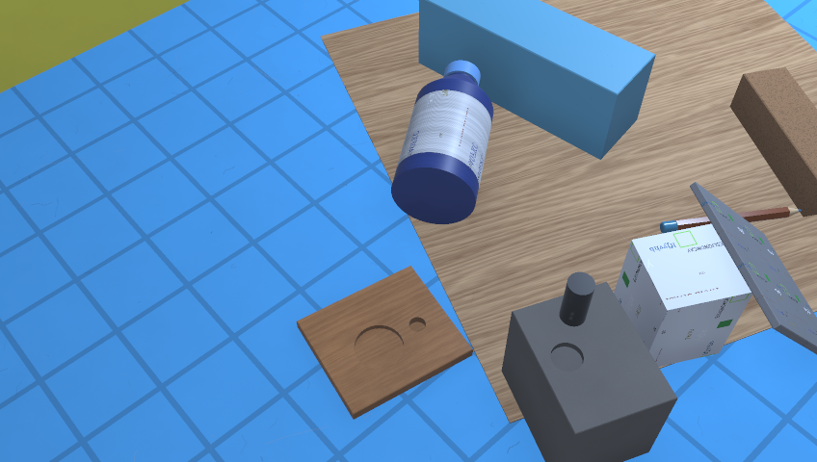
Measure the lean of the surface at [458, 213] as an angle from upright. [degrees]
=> 0°
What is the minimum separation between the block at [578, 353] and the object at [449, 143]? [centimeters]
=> 11.8 centimetres
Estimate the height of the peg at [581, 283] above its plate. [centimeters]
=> 3.4 centimetres
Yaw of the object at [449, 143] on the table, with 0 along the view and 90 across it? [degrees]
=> 12°
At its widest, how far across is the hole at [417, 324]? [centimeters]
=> 1.2 centimetres
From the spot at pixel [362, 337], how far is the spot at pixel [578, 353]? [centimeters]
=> 15.7 centimetres
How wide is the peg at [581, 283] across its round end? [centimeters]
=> 1.6 centimetres
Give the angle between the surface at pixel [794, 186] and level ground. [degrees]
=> 90°
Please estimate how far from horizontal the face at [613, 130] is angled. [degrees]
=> 89°
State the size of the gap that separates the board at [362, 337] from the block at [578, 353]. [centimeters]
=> 2.3 centimetres
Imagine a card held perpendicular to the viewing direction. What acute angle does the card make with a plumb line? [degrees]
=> 52°
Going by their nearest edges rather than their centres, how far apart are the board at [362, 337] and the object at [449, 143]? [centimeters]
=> 4.6 centimetres
